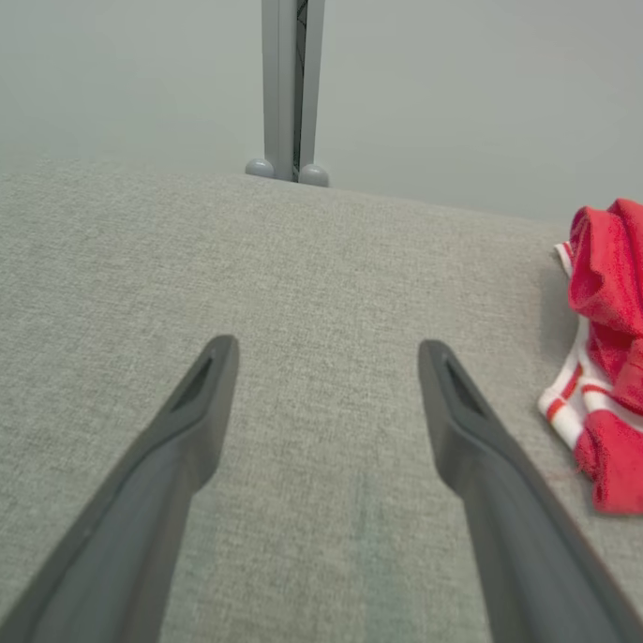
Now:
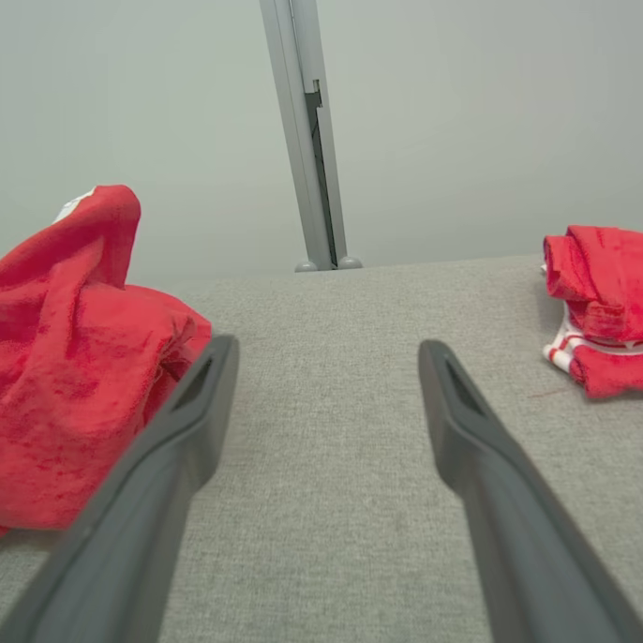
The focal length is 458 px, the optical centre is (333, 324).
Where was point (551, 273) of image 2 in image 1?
[585, 272]
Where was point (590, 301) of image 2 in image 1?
[638, 338]
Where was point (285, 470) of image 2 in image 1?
[37, 548]
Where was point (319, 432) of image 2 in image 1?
hidden
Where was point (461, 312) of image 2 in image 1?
[429, 292]
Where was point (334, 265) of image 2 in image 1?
[294, 173]
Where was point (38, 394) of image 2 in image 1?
out of view
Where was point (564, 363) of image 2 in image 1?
[570, 431]
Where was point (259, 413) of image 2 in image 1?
[44, 411]
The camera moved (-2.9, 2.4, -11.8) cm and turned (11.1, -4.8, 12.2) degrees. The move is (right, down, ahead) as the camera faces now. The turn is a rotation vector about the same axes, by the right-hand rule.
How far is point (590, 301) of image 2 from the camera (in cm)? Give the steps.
In image 1: (638, 338)
Lens distortion: small
With the camera's turn undone = (638, 338) rotated by (-11.1, 4.8, -12.2) degrees = (706, 357)
Disparity in x = 706 - 590 = 116 px
Pixels from centre = 706 - 333 = 373 px
Depth = (focal length × move right - pixels from centre × move ahead) / disparity = (458 × (-2.9) - 373 × (-11.8)) / 116 = (-1328.2 - (-4401.4)) / 116 = 3073.2 / 116 = 26.5 cm
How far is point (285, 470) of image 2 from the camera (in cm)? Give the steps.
In image 1: (37, 548)
Lens distortion: too large to triangulate
Estimated depth ≈ 22.8 cm
